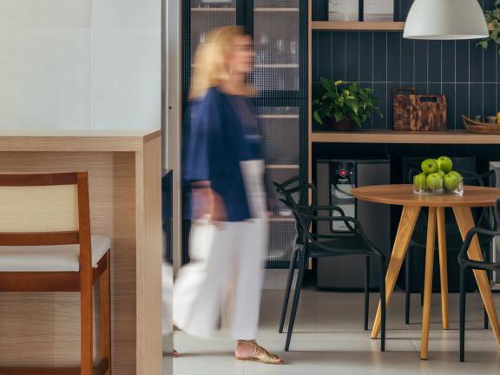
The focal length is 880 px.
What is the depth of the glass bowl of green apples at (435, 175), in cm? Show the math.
Edge pixels: (413, 177), (462, 177)
Actual size ≈ 25.9 cm
Size in the image = 462 - 413 = 49 px
Depth = focal length · actual size / size in the image = 880 · 25.9 / 49 = 465.1 cm
